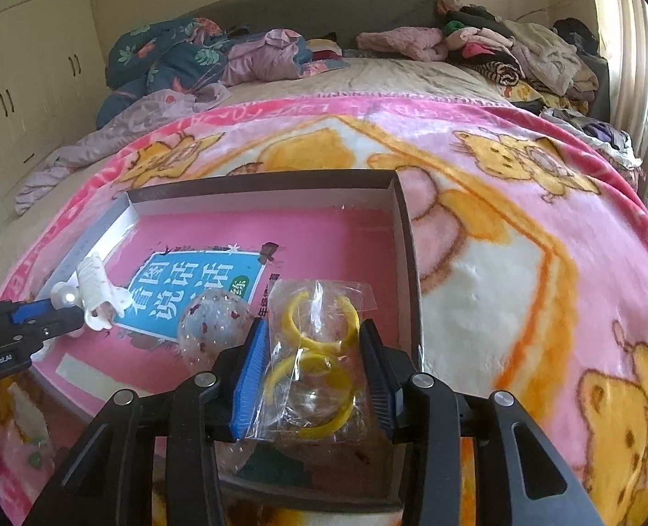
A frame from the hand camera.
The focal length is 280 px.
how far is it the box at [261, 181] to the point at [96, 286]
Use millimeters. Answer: 166 mm
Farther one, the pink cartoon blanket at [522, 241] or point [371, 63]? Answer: Point [371, 63]
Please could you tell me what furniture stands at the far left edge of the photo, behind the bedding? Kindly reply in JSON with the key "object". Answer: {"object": "cupboard"}
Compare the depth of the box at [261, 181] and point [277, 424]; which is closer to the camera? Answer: Point [277, 424]
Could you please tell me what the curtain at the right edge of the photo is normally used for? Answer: A curtain is normally used to cover a window for privacy or to block light.
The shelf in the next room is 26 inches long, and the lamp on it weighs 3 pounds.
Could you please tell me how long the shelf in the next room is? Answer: 26 inches
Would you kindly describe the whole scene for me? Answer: A black gripper with blue pads holds a small clear packet containing yellow rings above an open, pink-lined box. The box rests on a pink blanket printed with cartoon animals, which is spread over a bed. Rumpled bedding and piles of folded fabric lie farther back, with pale cupboards on the left and a curtain on the right.
